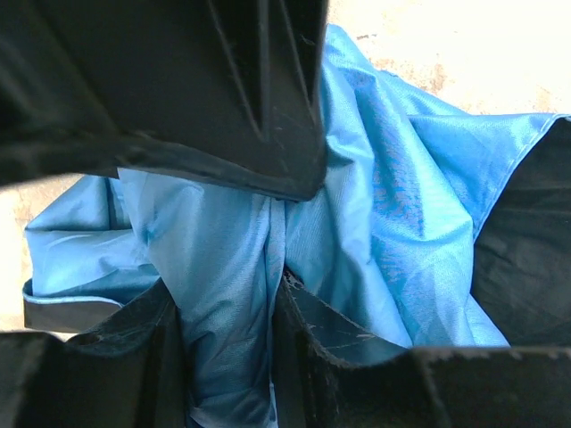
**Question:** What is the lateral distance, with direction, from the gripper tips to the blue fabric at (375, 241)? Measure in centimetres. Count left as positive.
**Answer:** -4.4

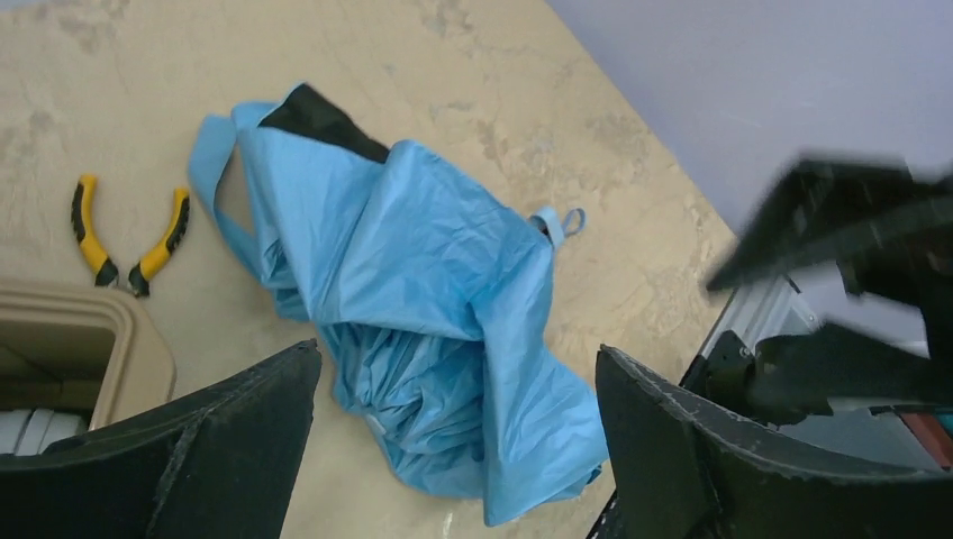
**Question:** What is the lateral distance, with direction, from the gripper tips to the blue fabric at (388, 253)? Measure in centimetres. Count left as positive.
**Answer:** 5.7

